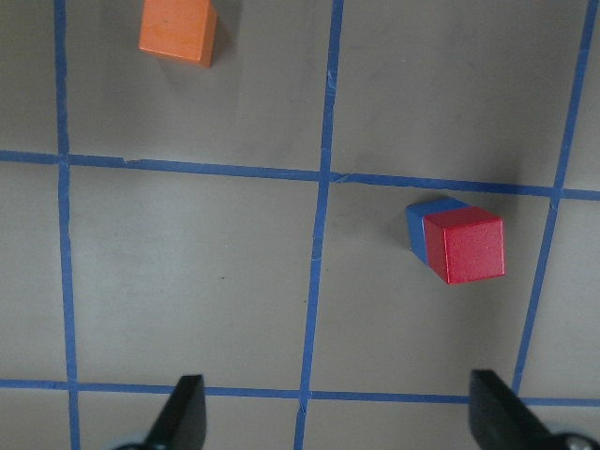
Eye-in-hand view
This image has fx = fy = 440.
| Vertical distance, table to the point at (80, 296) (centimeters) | 0.0 |
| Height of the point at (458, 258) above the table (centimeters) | 9.6 |
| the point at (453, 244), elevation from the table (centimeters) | 9.6 |
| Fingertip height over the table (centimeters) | 27.8 |
